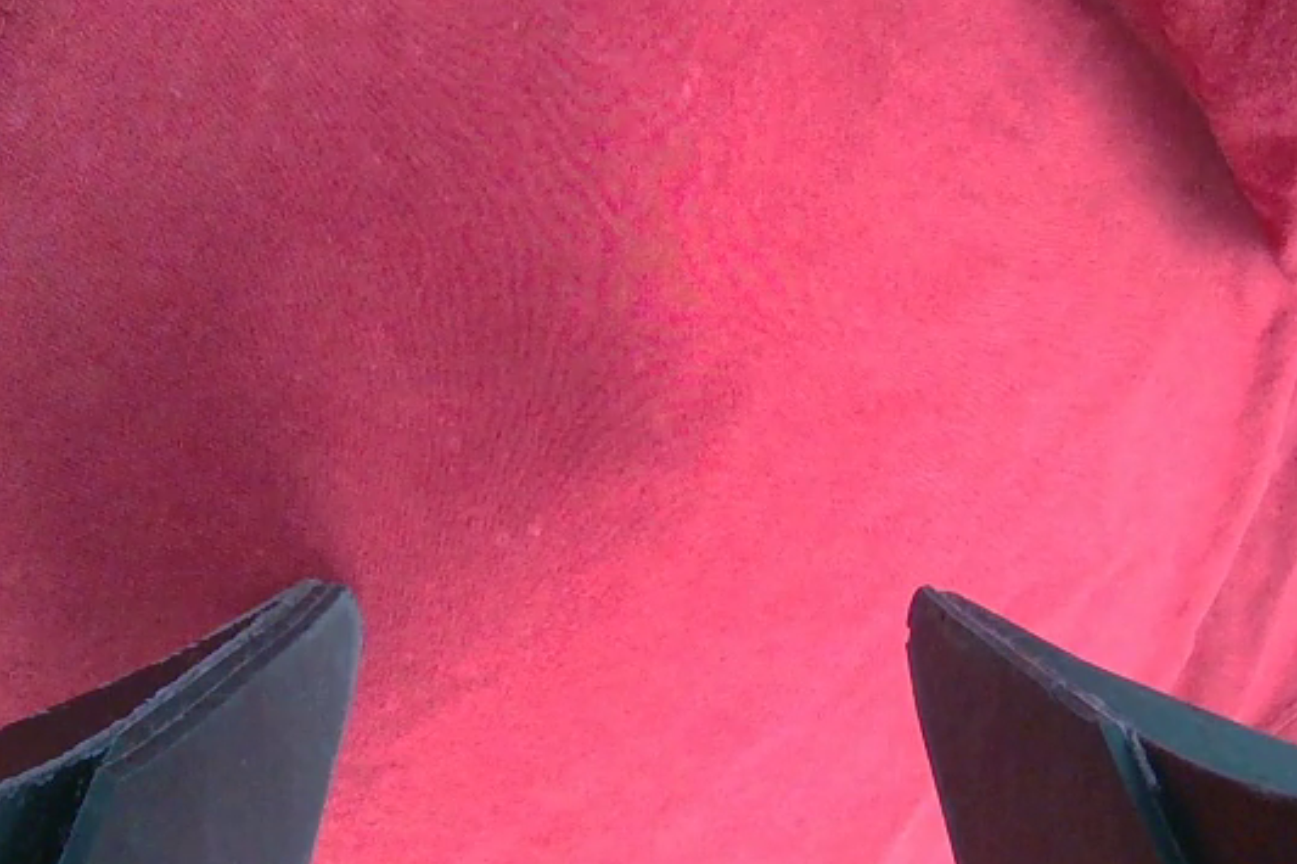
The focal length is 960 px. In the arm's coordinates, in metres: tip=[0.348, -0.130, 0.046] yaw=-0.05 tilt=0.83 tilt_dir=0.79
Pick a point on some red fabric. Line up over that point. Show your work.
Red fabric: at (641, 290)
Where the gripper would land: (534, 553)
Offset right in the image ≈ 0.022 m
Offset up in the image ≈ 0.045 m
Image right, in the arm's axes = (cos(yaw), sin(yaw)) = (cos(-0.05), sin(-0.05)) = (0.999, -0.050)
Image up, in the arm's axes = (-sin(yaw), cos(yaw)) = (0.050, 0.999)
Move = offset right · image right + offset up · image up = 0.022 · (0.999, -0.050) + 0.045 · (0.050, 0.999) = (0.024, 0.044) m
New position = tip + move = (0.348, -0.130) + (0.024, 0.044) = (0.372, -0.086) m
Distance to move = √(0.024² + 0.044²) = 0.050 m
Lined up to begin with (within 0.02 m)? 0.050 ≥ 0.02, so no
